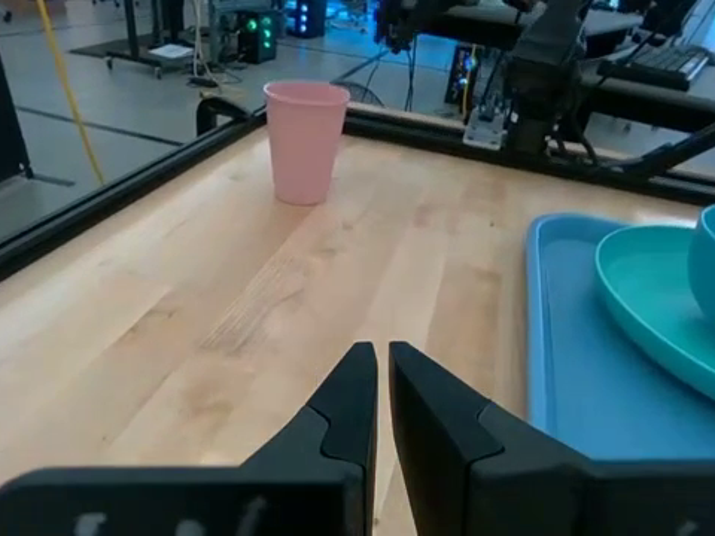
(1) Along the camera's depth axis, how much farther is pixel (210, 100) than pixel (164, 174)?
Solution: Relative to pixel (164, 174), pixel (210, 100) is further back by 15.3 cm.
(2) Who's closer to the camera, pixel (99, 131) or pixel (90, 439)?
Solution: Of pixel (99, 131) and pixel (90, 439), the shallower in depth is pixel (90, 439).
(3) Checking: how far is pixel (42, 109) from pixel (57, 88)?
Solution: Going straight from pixel (42, 109) to pixel (57, 88) covers 47.1 cm.
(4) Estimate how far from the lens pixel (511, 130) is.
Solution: Relative to the camera, pixel (511, 130) sits at a depth of 67.6 cm.
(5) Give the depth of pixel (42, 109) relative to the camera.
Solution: The estimated depth of pixel (42, 109) from the camera is 290.6 cm.
